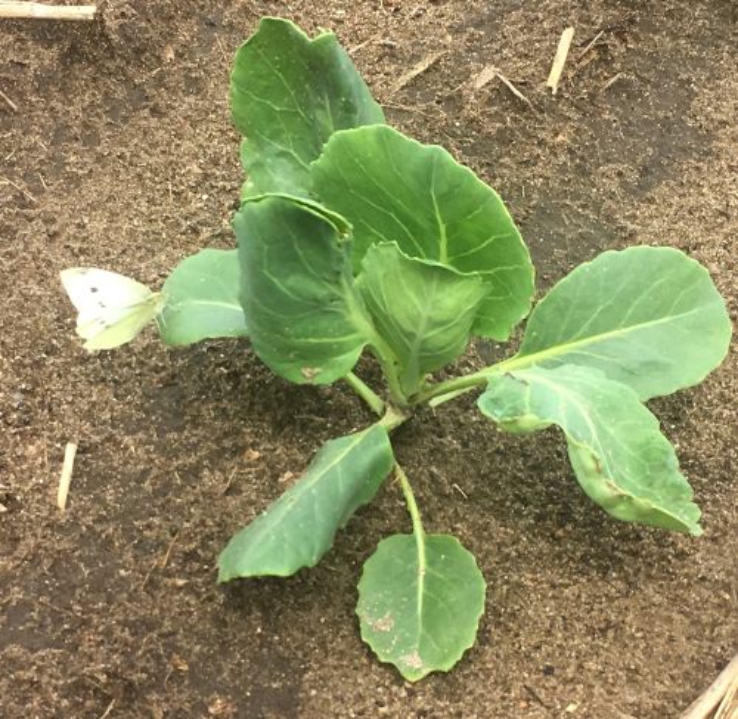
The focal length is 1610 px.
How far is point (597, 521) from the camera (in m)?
0.49
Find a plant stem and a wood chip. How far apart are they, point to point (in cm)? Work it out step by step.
Plant stem: pixel (471, 380), depth ≈ 48.2 cm
Wood chip: pixel (65, 474), depth ≈ 48.5 cm
Gap in the image plane ≈ 12.5 cm
Depth gap = 48.5 - 48.2 = 0.3 cm
Straight-line distance = sqrt(gap in the image plane^2 + depth gap^2) = sqrt(12.5^2 + 0.3^2) = 12.5 cm
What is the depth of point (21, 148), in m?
0.55
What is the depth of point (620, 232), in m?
0.55
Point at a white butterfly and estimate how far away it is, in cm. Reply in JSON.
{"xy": [109, 306], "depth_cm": 47.1}
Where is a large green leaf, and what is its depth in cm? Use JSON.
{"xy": [599, 440], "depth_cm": 43.1}
